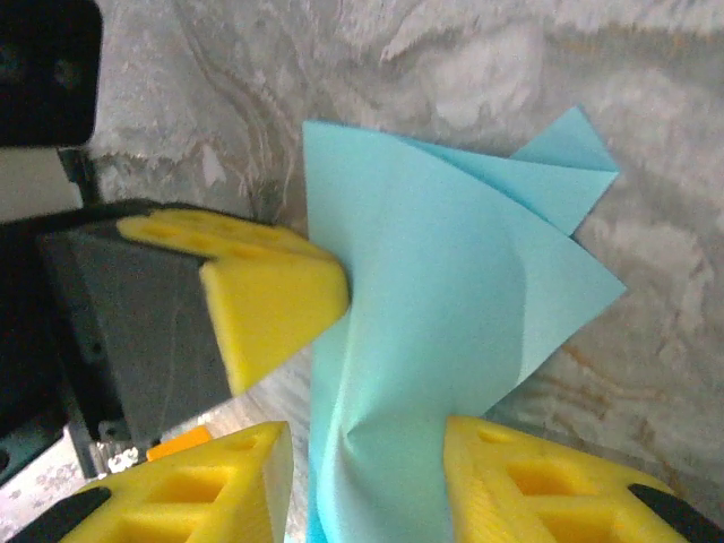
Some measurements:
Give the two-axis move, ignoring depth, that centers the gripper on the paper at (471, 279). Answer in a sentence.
Pointing the fingers straight at the paper at (471, 279) calls for a shift of 0.9 inches to the right and 1.2 inches up.
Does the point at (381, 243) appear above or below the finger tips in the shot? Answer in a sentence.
In the shot, the point at (381, 243) is above the finger tips.
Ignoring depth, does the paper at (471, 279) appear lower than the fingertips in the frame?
No.
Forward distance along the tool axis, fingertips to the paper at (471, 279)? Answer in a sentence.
The remaining forward travel before the fingers are even with the paper at (471, 279) is 0.6 inches.
